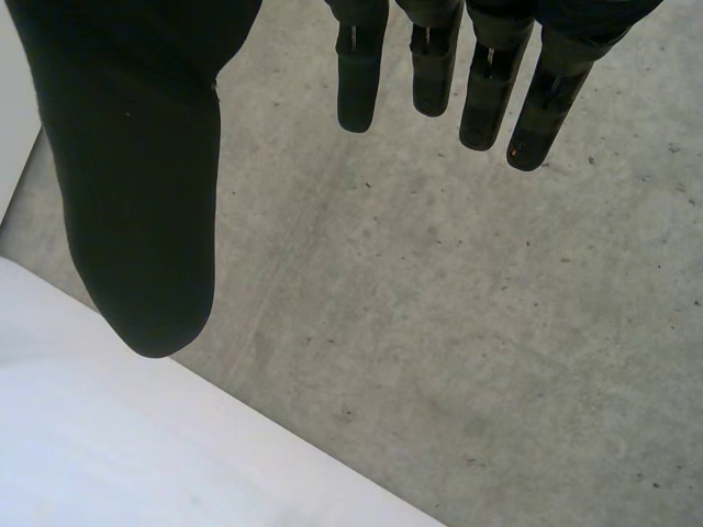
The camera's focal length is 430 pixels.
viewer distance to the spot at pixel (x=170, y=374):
0.719 m
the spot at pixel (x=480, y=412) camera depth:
0.660 m
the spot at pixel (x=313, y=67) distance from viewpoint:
0.734 m
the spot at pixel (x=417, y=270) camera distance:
0.687 m
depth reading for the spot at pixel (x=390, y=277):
0.696 m
